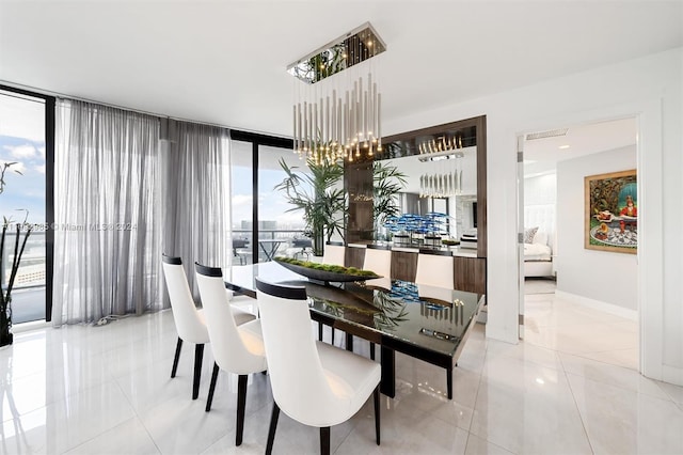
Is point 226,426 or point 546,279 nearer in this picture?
point 226,426

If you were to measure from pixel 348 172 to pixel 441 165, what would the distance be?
4.91ft

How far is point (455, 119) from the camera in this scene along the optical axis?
3.37m

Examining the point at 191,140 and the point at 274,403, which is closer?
the point at 274,403

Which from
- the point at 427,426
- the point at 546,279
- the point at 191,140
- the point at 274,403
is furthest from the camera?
the point at 546,279

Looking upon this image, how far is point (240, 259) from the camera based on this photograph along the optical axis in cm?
476

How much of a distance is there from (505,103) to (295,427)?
3.58m

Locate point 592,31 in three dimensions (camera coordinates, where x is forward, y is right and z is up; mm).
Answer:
(2045, 1876, 1462)

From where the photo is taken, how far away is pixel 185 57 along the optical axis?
242 cm

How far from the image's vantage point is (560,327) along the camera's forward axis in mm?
3363

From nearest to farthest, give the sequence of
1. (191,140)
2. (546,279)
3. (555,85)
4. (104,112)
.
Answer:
(555,85)
(104,112)
(191,140)
(546,279)

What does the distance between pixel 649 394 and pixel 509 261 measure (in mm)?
1367

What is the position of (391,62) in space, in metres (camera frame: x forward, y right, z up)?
(2.50, 0.45, 1.50)

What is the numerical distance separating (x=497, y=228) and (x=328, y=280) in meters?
2.09

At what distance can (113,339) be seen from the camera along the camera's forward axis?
9.63 feet

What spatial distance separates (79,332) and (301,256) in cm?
260

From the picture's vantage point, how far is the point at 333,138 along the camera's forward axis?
2.53 m

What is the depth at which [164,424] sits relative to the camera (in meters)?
1.72

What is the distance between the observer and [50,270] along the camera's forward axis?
10.7ft

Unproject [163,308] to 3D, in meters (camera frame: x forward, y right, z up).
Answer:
(3.86, -2.50, -1.14)

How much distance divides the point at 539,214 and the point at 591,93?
453 centimetres

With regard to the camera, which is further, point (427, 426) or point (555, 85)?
point (555, 85)

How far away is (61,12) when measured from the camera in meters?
1.90
